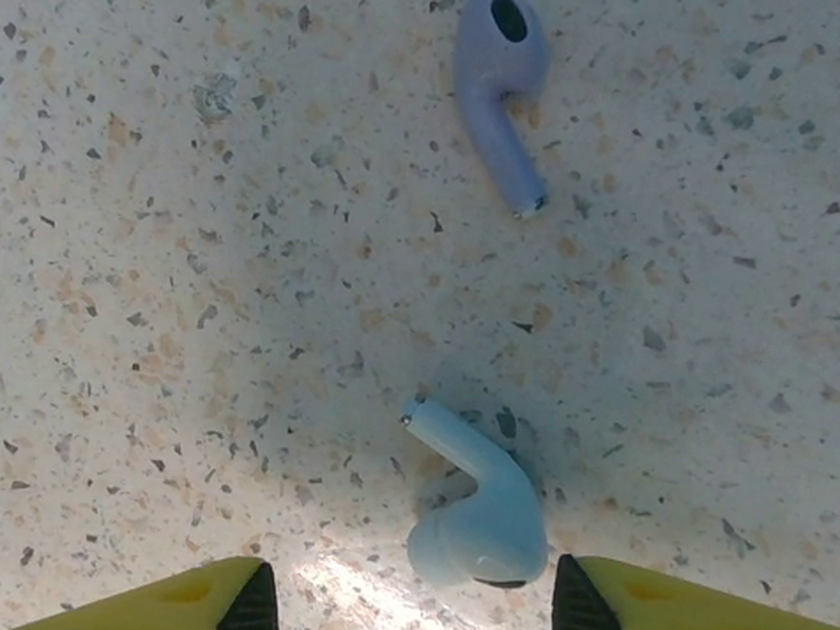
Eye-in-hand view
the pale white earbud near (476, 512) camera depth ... 10.7 cm
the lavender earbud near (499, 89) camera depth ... 10.0 cm
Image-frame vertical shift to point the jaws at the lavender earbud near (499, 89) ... Up
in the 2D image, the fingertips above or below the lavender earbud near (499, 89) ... Below
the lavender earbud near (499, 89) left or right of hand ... Right
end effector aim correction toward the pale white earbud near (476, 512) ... 1.0 cm right, 0.0 cm up
